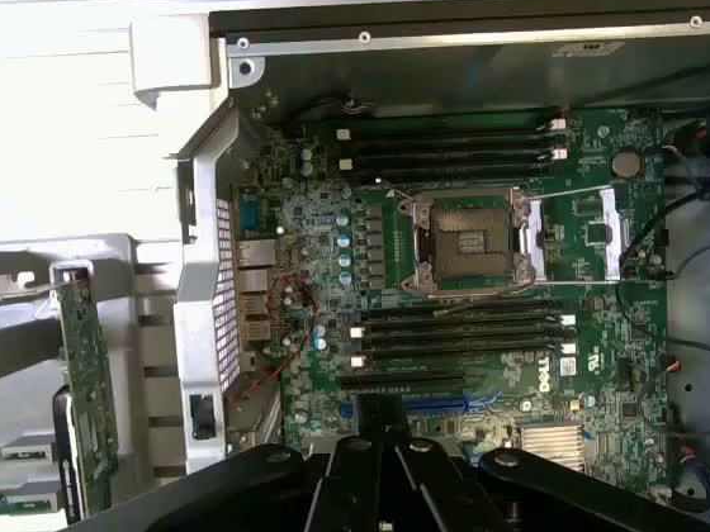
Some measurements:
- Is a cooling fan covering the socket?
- No, the socket is uncovered.
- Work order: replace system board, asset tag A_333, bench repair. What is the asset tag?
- A_333
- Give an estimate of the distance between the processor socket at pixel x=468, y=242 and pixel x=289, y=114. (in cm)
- 15.3 centimetres
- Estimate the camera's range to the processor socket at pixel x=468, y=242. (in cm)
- 36.3 centimetres
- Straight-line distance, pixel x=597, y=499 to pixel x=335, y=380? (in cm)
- 28.5 centimetres
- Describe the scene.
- An open computer case holds a green circuit board with a metal-framed socket and long dark slots above and below it. A black gripper reaches in from the bottom, and another green card stands in a light-colored part on the left.
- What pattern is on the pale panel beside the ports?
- It has a grid of small holes.
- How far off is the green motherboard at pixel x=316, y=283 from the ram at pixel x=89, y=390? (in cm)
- 16.7 centimetres
